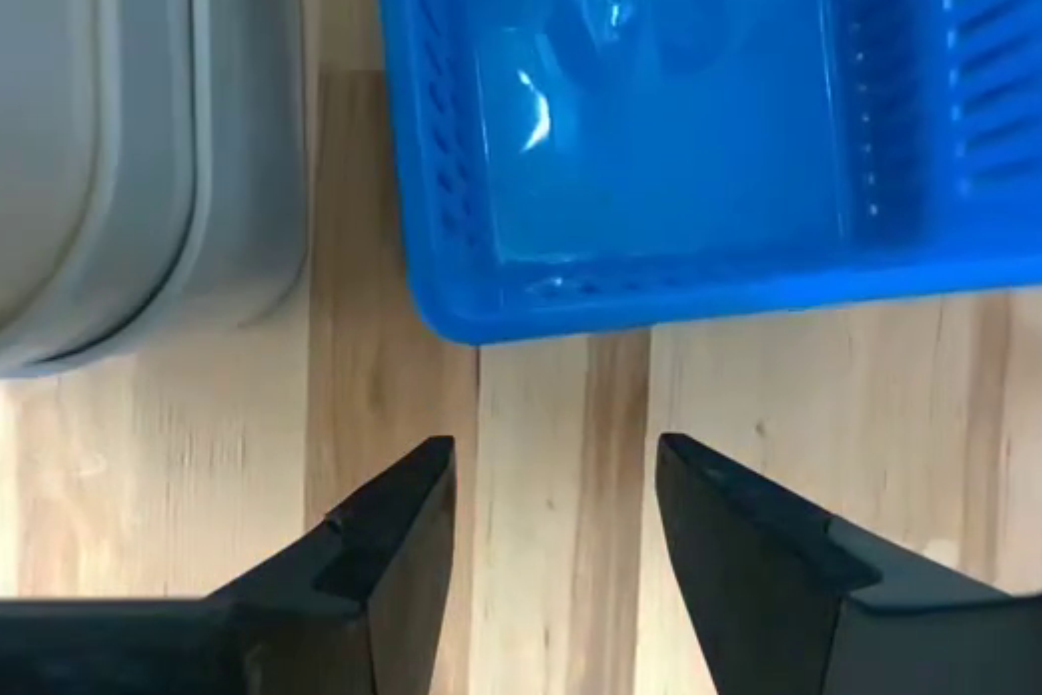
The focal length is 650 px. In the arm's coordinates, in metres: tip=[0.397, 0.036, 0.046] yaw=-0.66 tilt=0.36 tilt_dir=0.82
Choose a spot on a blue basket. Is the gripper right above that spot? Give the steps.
Blue basket: at (739, 152)
Where the gripper would land: (539, 430)
Error right in the image ≈ 0.052 m
Error up in the image ≈ 0.071 m
Image right, in the arm's axes = (cos(yaw), sin(yaw)) = (cos(-0.66), sin(-0.66)) = (0.790, -0.613)
Image up, in the arm's axes = (-sin(yaw), cos(yaw)) = (0.613, 0.790)
Move = error right × image right + error up × image up = 0.052 × (0.790, -0.613) + 0.071 × (0.613, 0.790) = (0.085, 0.024) m
New position = tip + move = (0.397, 0.036) + (0.085, 0.024) = (0.482, 0.060) m
Length of the move = √(0.085² + 0.024²) = 0.088 m
Lined up (within 0.02 m)? 0.088 ≥ 0.02, so no
